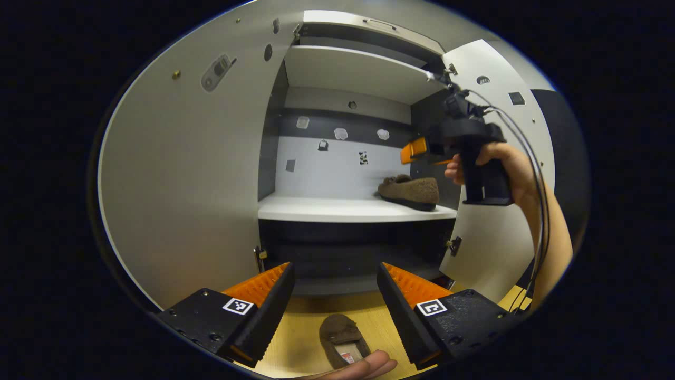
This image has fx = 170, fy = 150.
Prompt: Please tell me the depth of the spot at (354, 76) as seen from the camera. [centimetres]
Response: Around 40.7 cm.

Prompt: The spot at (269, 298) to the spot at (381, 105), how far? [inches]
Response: Around 26.3 in.

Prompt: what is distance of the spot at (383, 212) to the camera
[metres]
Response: Around 0.337 m.

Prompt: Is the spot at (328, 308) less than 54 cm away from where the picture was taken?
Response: Yes.

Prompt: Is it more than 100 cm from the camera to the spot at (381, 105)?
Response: No.

